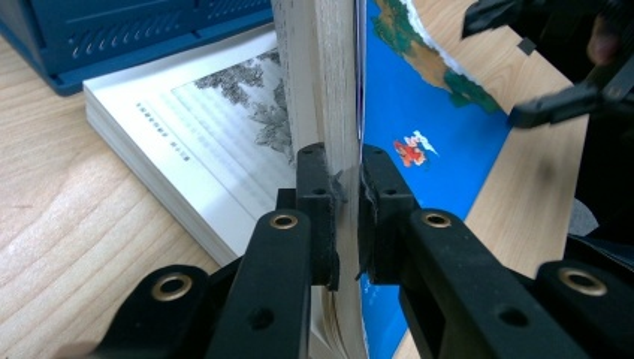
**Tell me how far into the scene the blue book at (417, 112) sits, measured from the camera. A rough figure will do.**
231 mm

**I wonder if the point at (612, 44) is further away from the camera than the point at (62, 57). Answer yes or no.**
yes

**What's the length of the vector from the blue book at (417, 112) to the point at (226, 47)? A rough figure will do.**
136 mm

